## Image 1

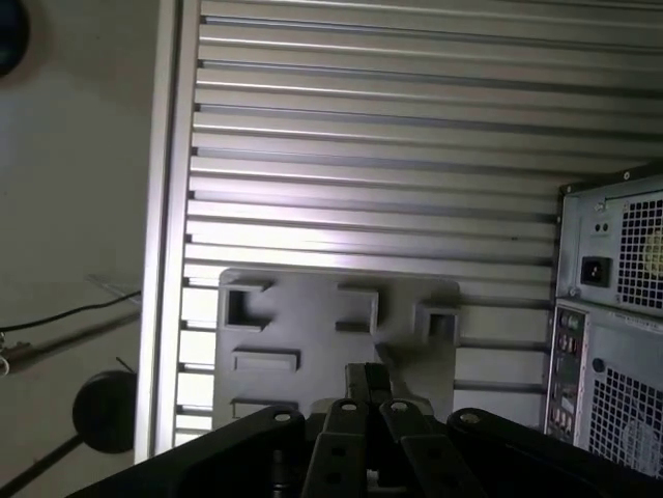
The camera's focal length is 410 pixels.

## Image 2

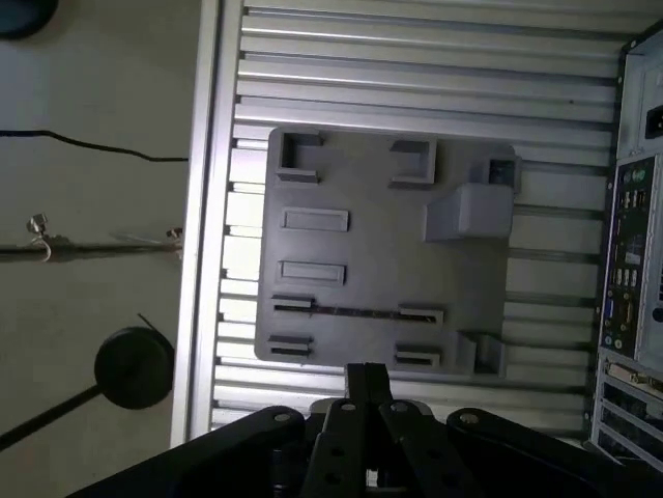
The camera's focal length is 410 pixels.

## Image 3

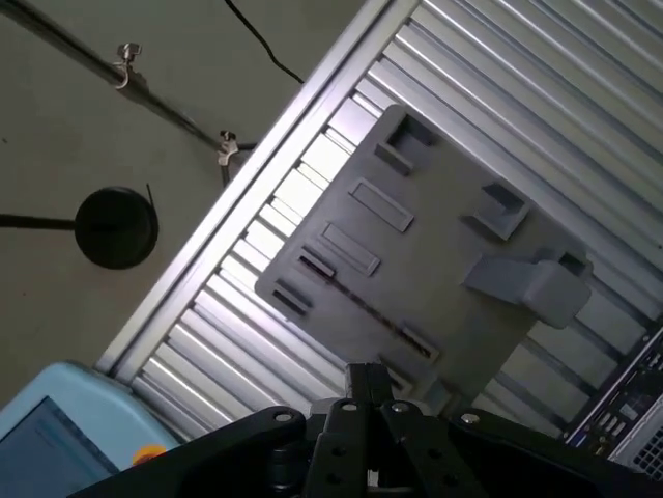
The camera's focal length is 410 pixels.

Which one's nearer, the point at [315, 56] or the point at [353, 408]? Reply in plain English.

I'd say the point at [353, 408].

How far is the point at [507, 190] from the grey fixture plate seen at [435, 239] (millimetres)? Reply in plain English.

Just about 69 mm.

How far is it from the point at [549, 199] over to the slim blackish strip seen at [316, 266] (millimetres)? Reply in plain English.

I'd say 213 mm.

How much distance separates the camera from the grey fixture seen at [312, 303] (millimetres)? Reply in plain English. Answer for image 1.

About 367 mm.

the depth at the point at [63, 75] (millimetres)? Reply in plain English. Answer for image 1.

About 1153 mm.

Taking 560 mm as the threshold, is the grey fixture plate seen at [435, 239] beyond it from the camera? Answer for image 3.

no

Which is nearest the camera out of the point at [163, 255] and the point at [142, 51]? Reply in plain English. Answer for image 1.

The closer one is the point at [163, 255].

